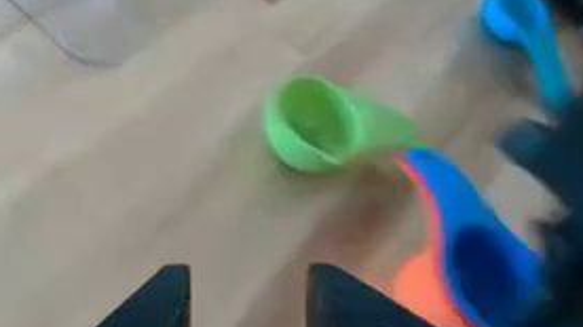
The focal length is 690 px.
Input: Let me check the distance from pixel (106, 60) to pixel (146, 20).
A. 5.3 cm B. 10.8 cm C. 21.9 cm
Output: A
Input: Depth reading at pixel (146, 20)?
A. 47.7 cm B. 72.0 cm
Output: A
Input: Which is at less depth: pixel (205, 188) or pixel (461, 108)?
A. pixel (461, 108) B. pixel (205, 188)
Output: B
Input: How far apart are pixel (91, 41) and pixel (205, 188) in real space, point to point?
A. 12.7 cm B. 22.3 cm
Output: A
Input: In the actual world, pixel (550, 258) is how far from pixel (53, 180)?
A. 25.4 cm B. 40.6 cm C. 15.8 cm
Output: A
